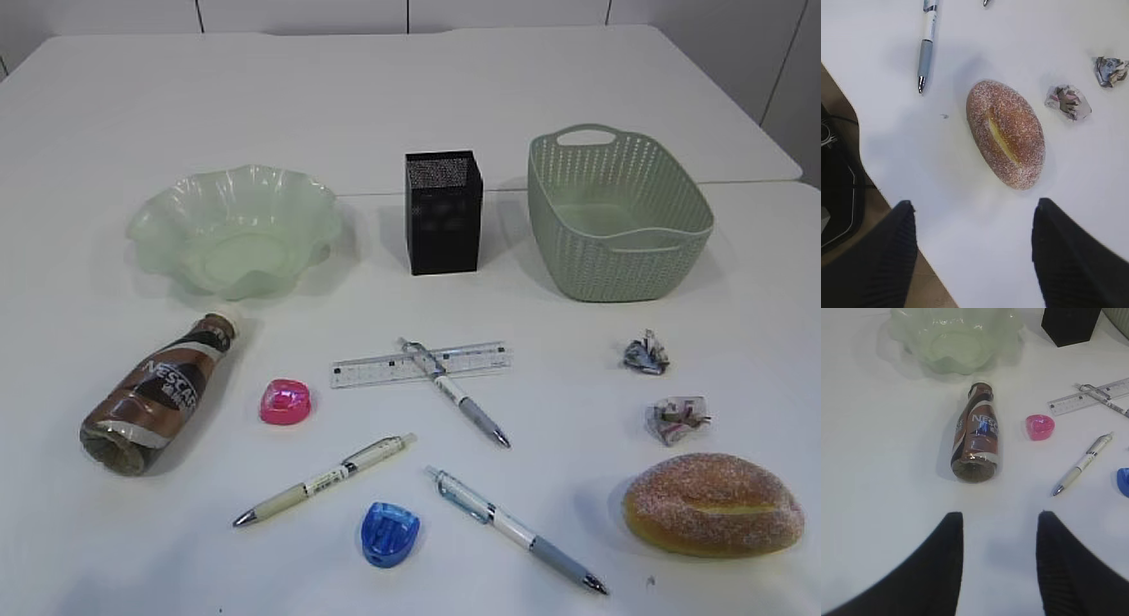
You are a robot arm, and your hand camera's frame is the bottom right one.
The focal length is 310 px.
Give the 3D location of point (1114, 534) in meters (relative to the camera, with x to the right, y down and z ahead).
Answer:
(0.172, 0.090, 0.385)

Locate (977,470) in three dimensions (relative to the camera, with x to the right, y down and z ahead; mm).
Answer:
(3, 10, 392)

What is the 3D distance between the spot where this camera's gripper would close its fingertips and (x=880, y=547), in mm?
282

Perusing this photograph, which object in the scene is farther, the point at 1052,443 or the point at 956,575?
the point at 1052,443

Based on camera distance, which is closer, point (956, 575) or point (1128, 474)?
point (956, 575)

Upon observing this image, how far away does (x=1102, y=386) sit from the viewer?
1.675 ft

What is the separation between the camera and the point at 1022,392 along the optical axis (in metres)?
0.51

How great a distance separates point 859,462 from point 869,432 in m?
0.05

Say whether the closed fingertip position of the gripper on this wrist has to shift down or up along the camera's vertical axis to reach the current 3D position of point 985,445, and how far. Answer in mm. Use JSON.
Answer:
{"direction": "up", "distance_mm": 48}

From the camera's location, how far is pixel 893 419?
0.47 metres

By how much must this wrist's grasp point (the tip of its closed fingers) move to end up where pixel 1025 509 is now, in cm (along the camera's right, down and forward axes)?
(5.4, 3.3, 27.7)

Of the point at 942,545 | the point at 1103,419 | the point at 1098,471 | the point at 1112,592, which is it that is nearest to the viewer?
the point at 1112,592

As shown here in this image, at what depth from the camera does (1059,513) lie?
1.303 ft

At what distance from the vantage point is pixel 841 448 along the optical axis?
1.433 feet

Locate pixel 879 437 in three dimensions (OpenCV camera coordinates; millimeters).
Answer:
(-132, -35, 450)

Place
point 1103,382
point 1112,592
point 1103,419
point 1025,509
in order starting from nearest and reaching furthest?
point 1112,592 < point 1025,509 < point 1103,419 < point 1103,382

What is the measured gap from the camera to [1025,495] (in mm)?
410

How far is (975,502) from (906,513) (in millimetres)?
85

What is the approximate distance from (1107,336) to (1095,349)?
0.05 m

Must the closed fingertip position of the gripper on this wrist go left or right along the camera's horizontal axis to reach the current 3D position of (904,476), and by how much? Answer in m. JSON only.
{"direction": "left", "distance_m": 0.102}

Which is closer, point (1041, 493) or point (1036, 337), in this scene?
point (1041, 493)

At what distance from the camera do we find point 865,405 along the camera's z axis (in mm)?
480

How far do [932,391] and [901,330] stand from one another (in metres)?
0.11

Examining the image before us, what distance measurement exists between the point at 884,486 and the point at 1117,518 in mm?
299

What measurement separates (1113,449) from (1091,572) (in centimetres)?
41.8

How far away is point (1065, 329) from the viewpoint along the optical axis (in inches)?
22.07

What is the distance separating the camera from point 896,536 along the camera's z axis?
1.235 ft
